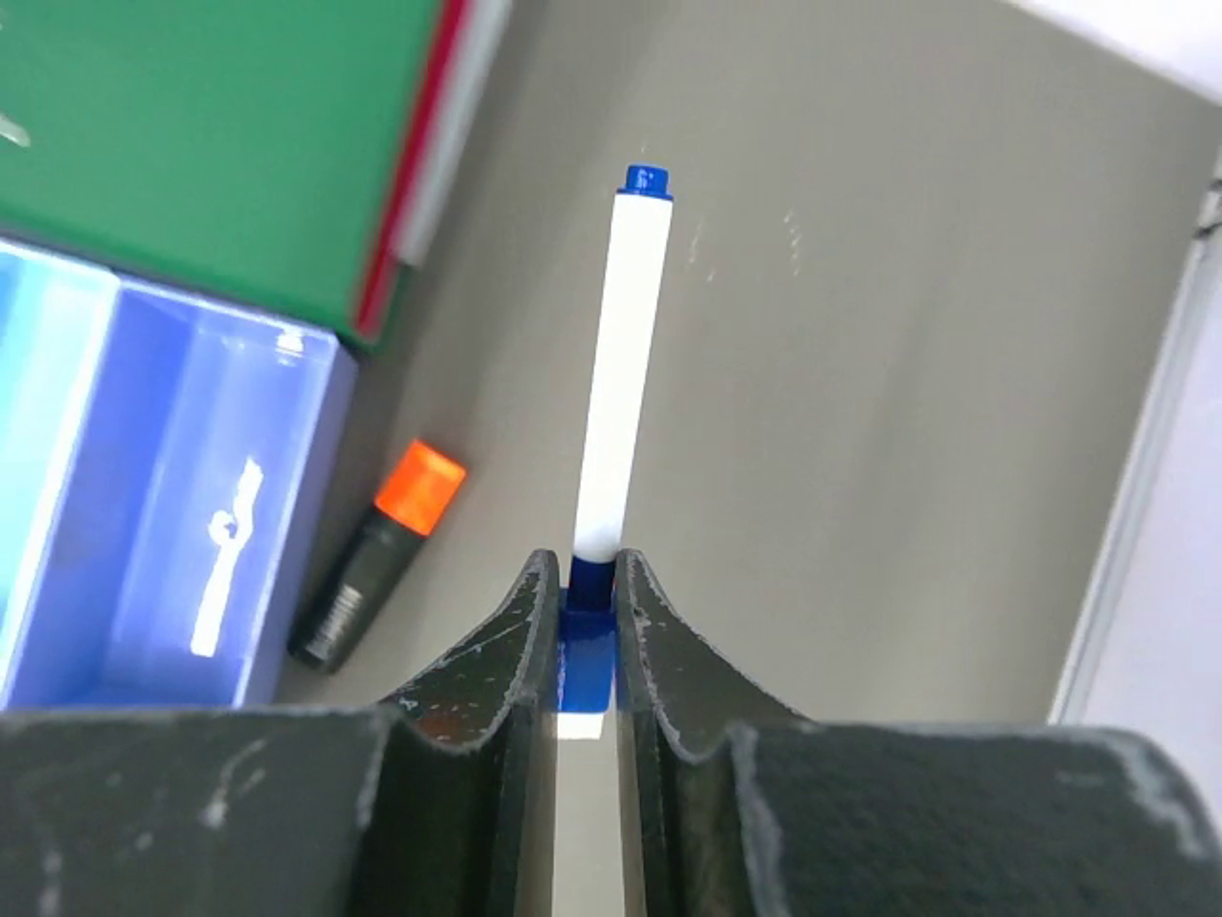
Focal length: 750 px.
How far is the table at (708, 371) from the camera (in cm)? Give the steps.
Physical size ≈ 36.4 cm
Opposite edges: (413, 281), (1112, 495)
Apparent size = √((1112 − 413)² + (495 − 281)²) = 731 px
Distance = focal length × physical size ÷ apparent size = 750 × 36.4 ÷ 731 = 37.3 cm
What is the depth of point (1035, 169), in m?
0.377
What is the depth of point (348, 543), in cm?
32.8
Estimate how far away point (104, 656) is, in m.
0.309
